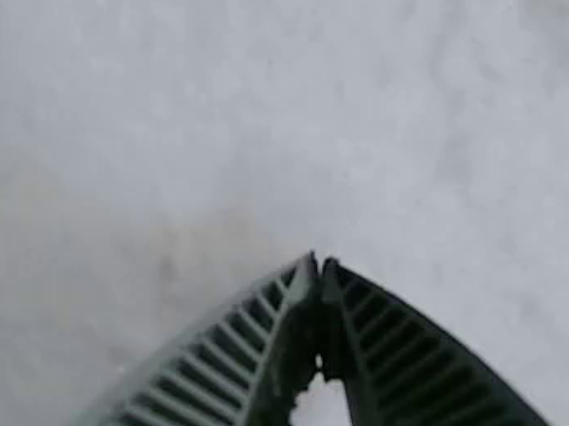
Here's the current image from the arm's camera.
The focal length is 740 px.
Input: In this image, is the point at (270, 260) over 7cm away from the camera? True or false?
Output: true
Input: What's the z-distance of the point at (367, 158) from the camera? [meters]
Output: roughly 0.143m
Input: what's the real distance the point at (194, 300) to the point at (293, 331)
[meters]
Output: roughly 0.037m
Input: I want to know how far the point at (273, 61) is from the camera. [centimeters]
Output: roughly 14.7cm
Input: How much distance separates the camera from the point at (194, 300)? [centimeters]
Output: roughly 14.4cm
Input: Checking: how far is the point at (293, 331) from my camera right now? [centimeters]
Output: roughly 11.1cm
